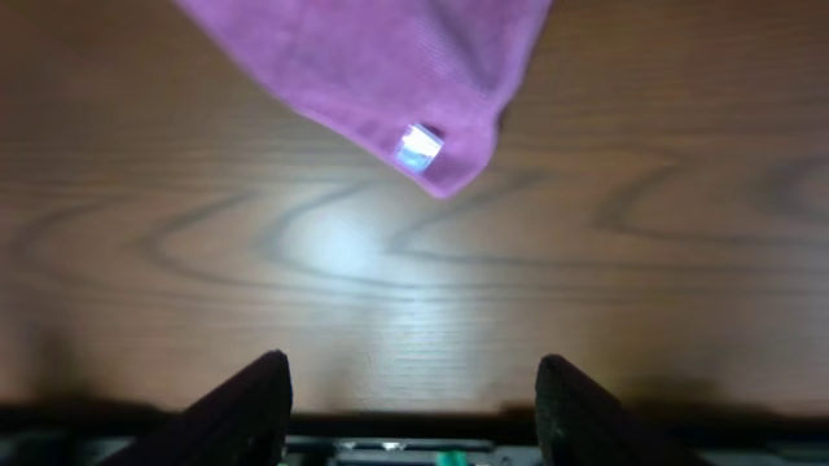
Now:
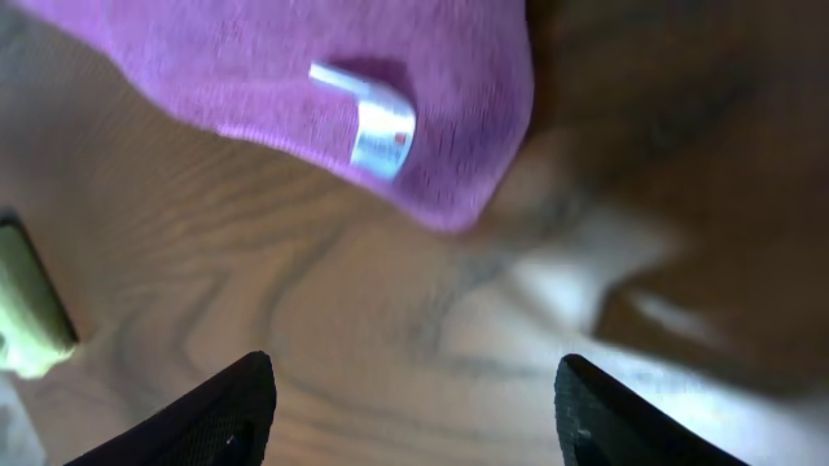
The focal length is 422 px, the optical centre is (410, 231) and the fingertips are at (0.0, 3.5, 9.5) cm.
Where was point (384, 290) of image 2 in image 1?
[385, 217]
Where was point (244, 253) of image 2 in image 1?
[278, 183]
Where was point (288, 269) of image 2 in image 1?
[316, 198]
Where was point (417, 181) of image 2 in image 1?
[432, 174]
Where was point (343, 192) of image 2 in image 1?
[380, 167]
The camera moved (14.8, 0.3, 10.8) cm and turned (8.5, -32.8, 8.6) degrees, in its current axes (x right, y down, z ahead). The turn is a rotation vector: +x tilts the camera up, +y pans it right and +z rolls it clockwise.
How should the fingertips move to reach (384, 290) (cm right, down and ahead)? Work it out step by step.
Same point in image 1: (385, 217)
Lens distortion: small
Without the rotation = (385, 217) rotated by (-8.5, 32.8, -8.6) degrees = (651, 268)
Disparity in x = 651 − 384 = 267 px
Pixels from centre = 651 − 410 = 241 px
Depth = (focal length × move right − pixels from centre × move ahead) ÷ disparity = (422 × 14.8 − 241 × 10.8) ÷ 267 = (6245.6 − 2602.8) ÷ 267 = 3642.8 ÷ 267 = 13.6 cm
Right of the camera = (x − centre x) × depth ÷ focal length = (384 − 410) × 13.6 ÷ 422 = -0.8 cm
Down from the camera = (y − centre y) × depth ÷ focal length = (290 − 231) × 13.6 ÷ 422 = 1.9 cm
From the fingertips = (right, down, depth) − fingertips = (-0.8, 1.9, 13.6) − (0.0, 3.5, 9.5) = (-0.8, -1.6, 4.1) cm
Between the fingers? no
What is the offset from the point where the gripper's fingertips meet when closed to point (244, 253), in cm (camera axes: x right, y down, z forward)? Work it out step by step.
Same point in image 1: (278, 183)
Lens distortion: small
Without the rotation = (278, 183) rotated by (-8.5, 32.8, -8.6) degrees = (525, 249)
Disparity in x = 525 − 244 = 281 px
Pixels from centre = 525 − 410 = 115 px
Depth = (focal length × move right − pixels from centre × move ahead) ÷ disparity = (422 × 14.8 − 115 × 10.8) ÷ 281 = (6245.6 − 1242) ÷ 281 = 5003.6 ÷ 281 = 17.8 cm
Right of the camera = (x − centre x) × depth ÷ focal length = (244 − 410) × 17.8 ÷ 422 = -7.0 cm
Down from the camera = (y − centre y) × depth ÷ focal length = (253 − 231) × 17.8 ÷ 422 = 0.9 cm
From the fingertips = (right, down, depth) − fingertips = (-7.0, 0.9, 17.8) − (0.0, 3.5, 9.5) = (-7.0, -2.6, 8.3) cm
Between the fingers? no
